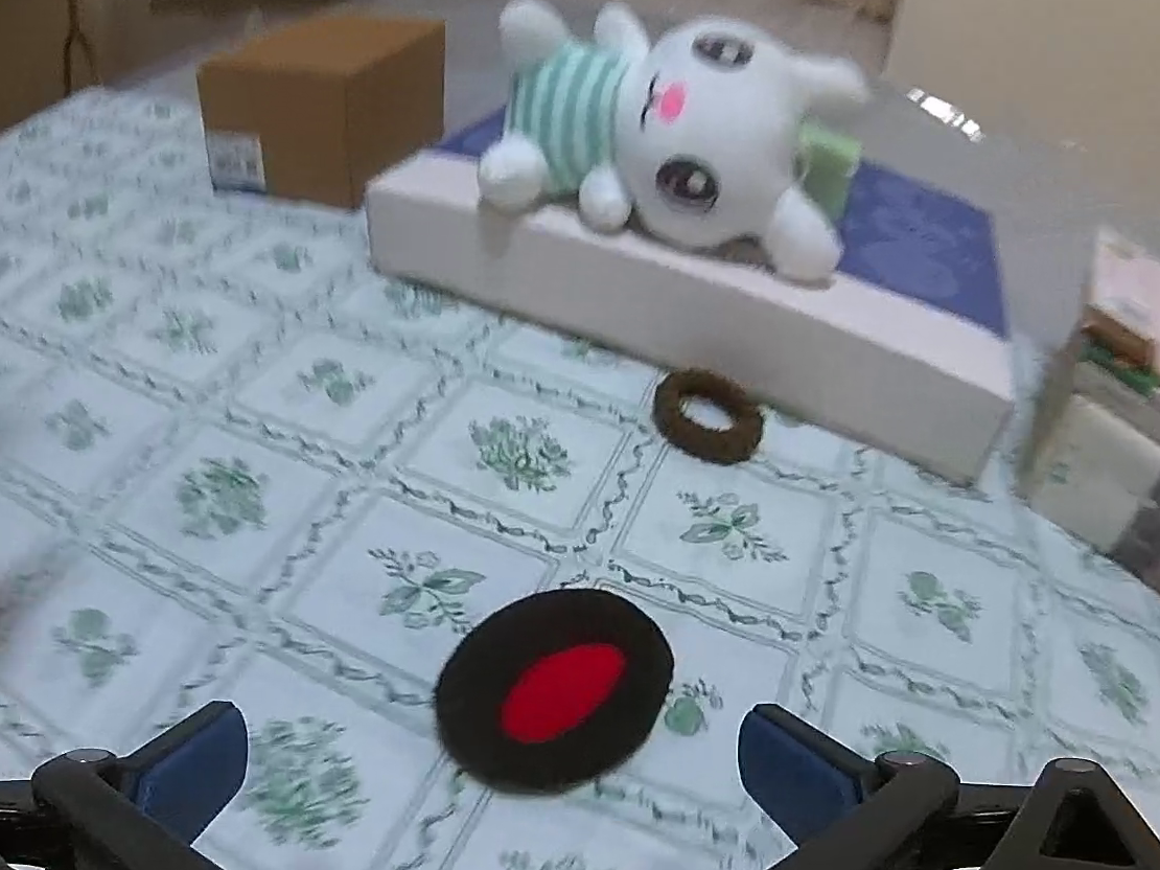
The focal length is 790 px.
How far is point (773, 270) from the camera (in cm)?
35.2
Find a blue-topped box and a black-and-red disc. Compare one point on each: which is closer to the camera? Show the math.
Blue-topped box: at (899, 355), depth ≈ 31.8 cm
Black-and-red disc: at (556, 689), depth ≈ 25.4 cm
Compare the depths: 25.4 < 31.8
Answer: black-and-red disc
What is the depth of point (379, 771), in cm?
24.4
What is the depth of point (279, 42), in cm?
47.1
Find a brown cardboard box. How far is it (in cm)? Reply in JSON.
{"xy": [318, 105], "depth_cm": 44.3}
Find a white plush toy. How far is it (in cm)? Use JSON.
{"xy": [678, 133], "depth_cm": 32.0}
